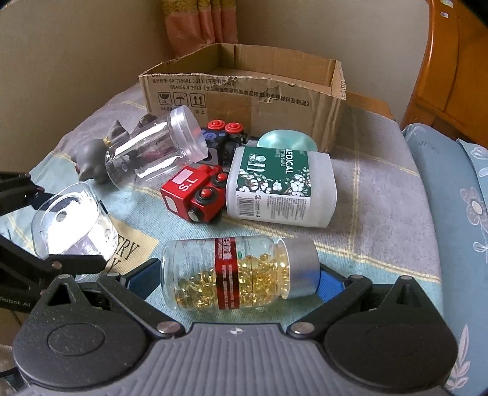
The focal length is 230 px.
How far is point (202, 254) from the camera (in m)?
0.120
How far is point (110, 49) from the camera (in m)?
0.466
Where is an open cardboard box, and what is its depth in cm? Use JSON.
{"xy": [244, 91], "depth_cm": 21.8}
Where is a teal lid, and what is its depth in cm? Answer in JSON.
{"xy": [287, 142], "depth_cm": 19.3}
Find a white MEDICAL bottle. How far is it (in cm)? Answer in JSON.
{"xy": [281, 186], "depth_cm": 16.0}
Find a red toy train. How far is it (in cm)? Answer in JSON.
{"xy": [195, 195], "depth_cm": 17.5}
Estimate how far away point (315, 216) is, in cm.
16.3
